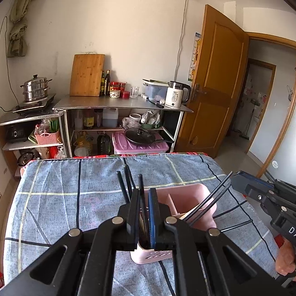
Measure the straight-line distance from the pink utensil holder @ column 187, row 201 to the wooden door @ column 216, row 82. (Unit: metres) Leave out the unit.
1.456

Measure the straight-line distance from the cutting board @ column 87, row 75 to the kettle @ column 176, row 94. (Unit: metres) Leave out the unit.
0.847

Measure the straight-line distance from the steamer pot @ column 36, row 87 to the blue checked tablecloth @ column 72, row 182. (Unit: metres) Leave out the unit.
0.993

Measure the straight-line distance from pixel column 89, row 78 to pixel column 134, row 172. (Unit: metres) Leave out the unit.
1.142

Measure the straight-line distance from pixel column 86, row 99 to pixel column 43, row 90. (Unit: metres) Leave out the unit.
0.409

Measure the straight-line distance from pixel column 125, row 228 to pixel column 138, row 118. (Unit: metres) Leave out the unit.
1.440

